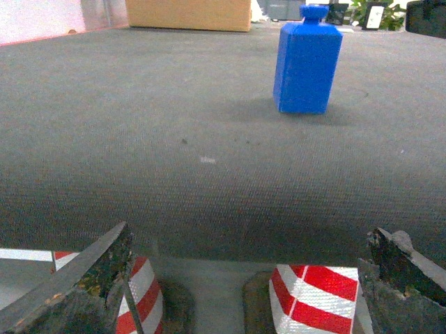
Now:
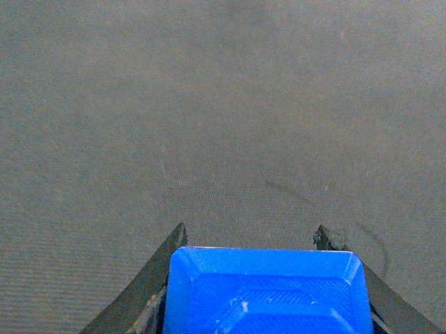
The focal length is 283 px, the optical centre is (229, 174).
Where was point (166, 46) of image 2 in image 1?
[224, 53]
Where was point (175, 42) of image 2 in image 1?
[230, 52]
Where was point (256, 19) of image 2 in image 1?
[277, 48]
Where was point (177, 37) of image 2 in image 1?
[230, 51]
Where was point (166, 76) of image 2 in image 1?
[228, 58]
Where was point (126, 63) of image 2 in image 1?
[203, 56]
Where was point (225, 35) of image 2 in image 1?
[259, 51]
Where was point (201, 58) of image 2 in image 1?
[247, 55]
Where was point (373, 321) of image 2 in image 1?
on the gripper
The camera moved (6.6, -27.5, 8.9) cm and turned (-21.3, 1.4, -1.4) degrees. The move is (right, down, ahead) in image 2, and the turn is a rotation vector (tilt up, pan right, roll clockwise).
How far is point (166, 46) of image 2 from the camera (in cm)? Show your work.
Match in image 1: (224, 53)
Lens distortion: small
With the camera's turn undone = (224, 53) rotated by (21.3, -1.4, 1.4) degrees = (220, -104)
Parallax in y = -104 - 46 = -150 px
Pixels from centre = -104 - 174 = -278 px
Depth = (focal length * move down - pixels from centre * move ahead) / parallax = (283 * (-27.5) - (-278) * 8.9) / (-150) = (-7782.5 - (-2474.2)) / (-150) = -5308.3 / (-150) = 35.4 cm
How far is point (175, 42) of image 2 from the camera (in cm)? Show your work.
Match in image 1: (230, 52)
Lens distortion: small
With the camera's turn undone = (230, 52) rotated by (21.3, -1.4, 1.4) degrees = (228, -105)
Parallax in y = -105 - 42 = -147 px
Pixels from centre = -105 - 174 = -279 px
Depth = (focal length * move down - pixels from centre * move ahead) / parallax = (283 * (-27.5) - (-279) * 8.9) / (-147) = (-7782.5 - (-2483.1)) / (-147) = -5299.4 / (-147) = 36.1 cm
